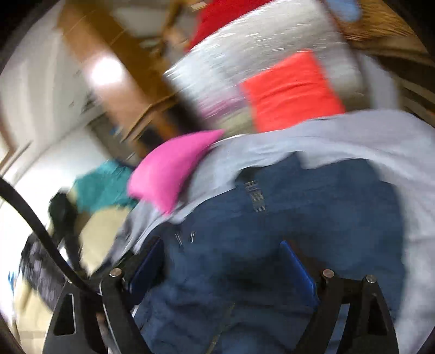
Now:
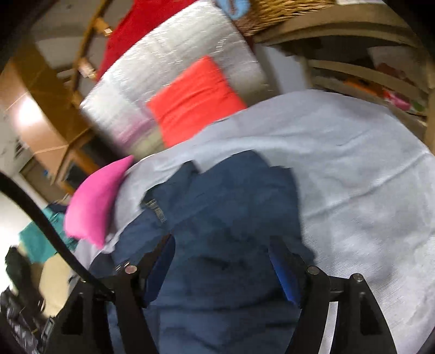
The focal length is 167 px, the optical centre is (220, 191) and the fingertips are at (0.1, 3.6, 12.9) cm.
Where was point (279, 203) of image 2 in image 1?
[391, 219]
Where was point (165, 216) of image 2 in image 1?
[264, 201]
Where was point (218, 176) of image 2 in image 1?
[336, 175]
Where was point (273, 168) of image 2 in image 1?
[384, 184]
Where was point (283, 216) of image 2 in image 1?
[392, 232]
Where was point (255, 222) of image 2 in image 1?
[371, 232]
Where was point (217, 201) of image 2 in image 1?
[330, 200]
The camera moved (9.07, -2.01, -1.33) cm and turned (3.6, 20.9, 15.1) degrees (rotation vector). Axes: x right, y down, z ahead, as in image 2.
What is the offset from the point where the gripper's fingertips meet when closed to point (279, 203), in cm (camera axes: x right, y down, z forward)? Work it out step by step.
In image 1: (391, 219)
Lens distortion: too large to triangulate
Depth by eye ≈ 19.1 cm
Right of the camera ≈ 7.2 cm
Down from the camera ≈ 1.4 cm
Offset = (right, down, depth) - fingertips = (7.2, 1.4, 19.1) - (0.1, 3.6, 12.9) = (7.1, -2.2, 6.2) cm
Between the fingers? no
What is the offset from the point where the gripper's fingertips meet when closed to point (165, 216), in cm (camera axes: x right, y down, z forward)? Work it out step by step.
In image 1: (264, 201)
Lens distortion: too large to triangulate
Depth by eye ≈ 33.7 cm
Right of the camera ≈ -11.6 cm
Down from the camera ≈ 5.2 cm
Offset = (right, down, depth) - fingertips = (-11.6, 5.2, 33.7) - (0.1, 3.6, 12.9) = (-11.7, 1.6, 20.8) cm
Between the fingers? no
